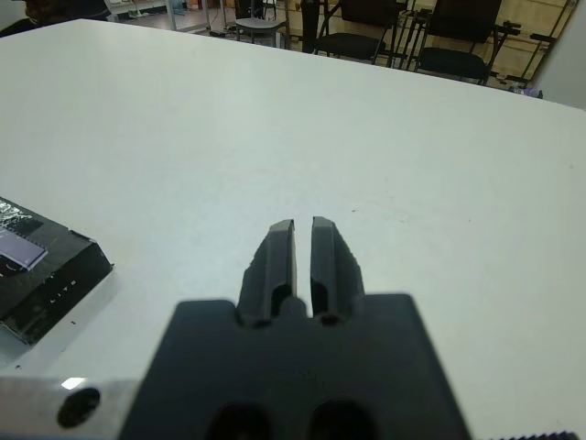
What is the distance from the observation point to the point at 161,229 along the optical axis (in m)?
0.185

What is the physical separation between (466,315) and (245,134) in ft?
0.848

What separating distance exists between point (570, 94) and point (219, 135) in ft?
7.912

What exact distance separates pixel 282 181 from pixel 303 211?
42mm

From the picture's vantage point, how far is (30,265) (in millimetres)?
134

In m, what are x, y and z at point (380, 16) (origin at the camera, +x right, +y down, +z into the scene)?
(0.536, -1.498, 1.848)

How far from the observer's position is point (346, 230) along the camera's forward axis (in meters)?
0.196

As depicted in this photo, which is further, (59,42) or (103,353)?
(59,42)

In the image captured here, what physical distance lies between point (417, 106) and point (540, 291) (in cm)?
30.0

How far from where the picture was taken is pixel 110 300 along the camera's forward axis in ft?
0.477

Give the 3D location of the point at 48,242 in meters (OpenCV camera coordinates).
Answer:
(-0.138, 0.004, 0.145)

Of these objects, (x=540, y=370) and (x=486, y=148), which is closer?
(x=540, y=370)

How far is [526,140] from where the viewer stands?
12.89 inches

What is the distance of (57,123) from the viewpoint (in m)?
0.283

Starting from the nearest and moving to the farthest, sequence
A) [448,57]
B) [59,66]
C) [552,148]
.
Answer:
[552,148]
[59,66]
[448,57]

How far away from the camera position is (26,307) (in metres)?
0.122

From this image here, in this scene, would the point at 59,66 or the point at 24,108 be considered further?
the point at 59,66

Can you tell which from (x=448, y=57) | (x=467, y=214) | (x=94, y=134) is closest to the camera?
(x=467, y=214)

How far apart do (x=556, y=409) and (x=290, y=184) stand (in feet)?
0.688

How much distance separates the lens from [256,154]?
0.868 feet

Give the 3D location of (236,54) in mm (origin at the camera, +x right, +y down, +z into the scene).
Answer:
(-120, -330, 495)

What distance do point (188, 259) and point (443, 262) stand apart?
0.165m

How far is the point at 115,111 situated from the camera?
312mm
